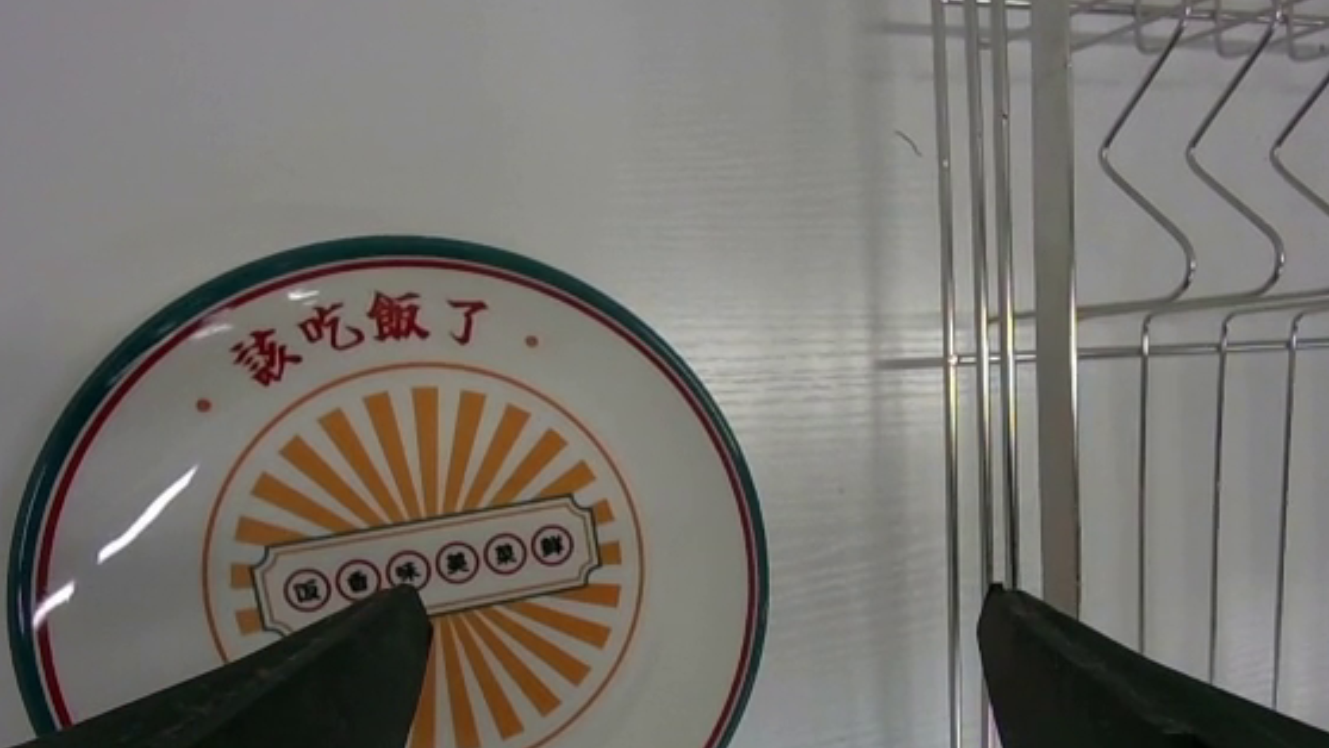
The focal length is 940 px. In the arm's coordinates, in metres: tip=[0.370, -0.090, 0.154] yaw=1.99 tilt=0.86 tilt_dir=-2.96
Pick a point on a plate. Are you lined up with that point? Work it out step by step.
Plate: at (353, 418)
Going straight down, the gripper lands at: (596, 533)
Gap right in the image ≈ -0.069 m
Gap up in the image ≈ 0.035 m
Image right, in the arm's axes = (cos(yaw), sin(yaw)) = (cos(1.99), sin(1.99)) = (-0.407, 0.913)
Image up, in the arm's axes = (-sin(yaw), cos(yaw)) = (-0.913, -0.407)
Move = gap right × image right + gap up × image up = -0.069 × (-0.407, 0.913) + 0.035 × (-0.913, -0.407) = (-0.004, -0.077) m
Target = tip + move = (0.370, -0.090) + (-0.004, -0.077) = (0.366, -0.167) m
Distance to move = √((-0.004)² + (-0.077)²) = 0.077 m
Lined up (within 0.02 m)? 0.077 ≥ 0.02, so no
